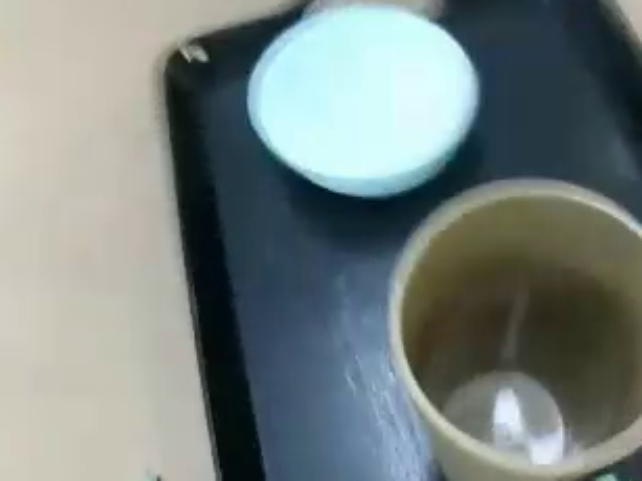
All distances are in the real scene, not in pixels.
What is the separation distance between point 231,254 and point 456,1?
22.2 cm

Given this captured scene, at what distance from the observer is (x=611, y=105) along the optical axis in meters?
0.428

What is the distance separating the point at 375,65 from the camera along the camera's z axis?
1.311 feet

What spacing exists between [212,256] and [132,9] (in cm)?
23.0

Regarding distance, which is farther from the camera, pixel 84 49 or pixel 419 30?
pixel 84 49

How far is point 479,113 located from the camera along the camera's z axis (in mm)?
436

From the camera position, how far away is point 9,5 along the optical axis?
56.4cm

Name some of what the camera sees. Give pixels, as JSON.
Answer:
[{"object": "tan-brown tall cup", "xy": [540, 337]}]

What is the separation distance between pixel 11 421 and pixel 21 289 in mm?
82

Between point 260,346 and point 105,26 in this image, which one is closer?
point 260,346

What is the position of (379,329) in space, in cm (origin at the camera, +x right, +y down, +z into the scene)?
(3.0, 4.5, 38.3)

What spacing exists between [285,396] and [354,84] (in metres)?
0.165

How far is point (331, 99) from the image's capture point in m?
0.393

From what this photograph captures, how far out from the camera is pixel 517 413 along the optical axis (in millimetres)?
339

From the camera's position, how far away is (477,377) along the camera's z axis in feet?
1.141

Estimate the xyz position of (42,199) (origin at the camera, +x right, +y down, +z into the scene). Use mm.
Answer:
(-178, -27, 464)

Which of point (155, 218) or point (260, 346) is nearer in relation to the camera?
point (260, 346)

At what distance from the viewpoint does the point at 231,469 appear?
13.44 inches
